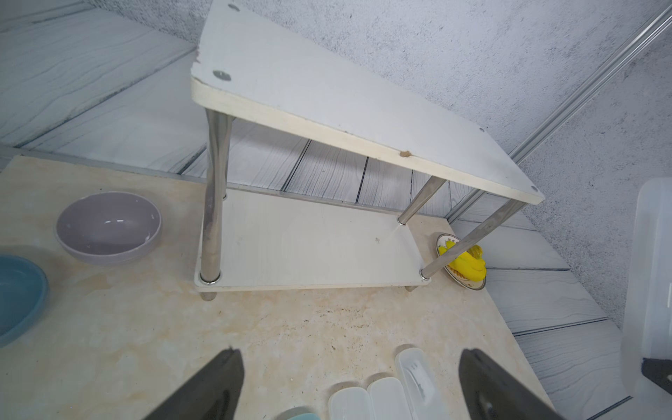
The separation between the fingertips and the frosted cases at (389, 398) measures 42.6cm.
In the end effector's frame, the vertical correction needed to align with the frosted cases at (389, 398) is 37.5cm down.
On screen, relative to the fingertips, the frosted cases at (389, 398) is lower.
